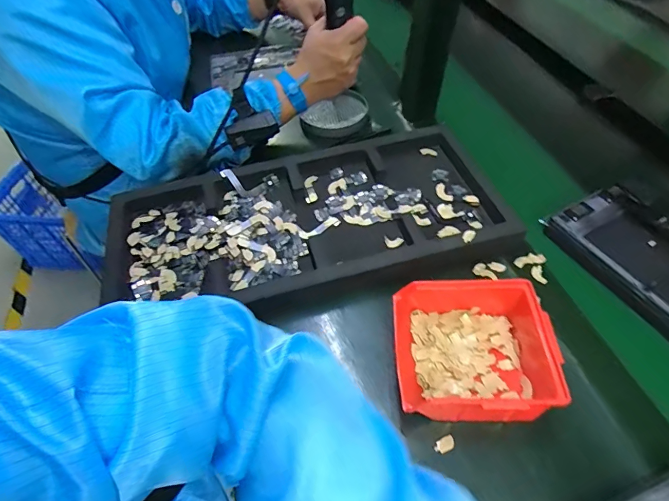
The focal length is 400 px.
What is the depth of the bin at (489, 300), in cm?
39.0
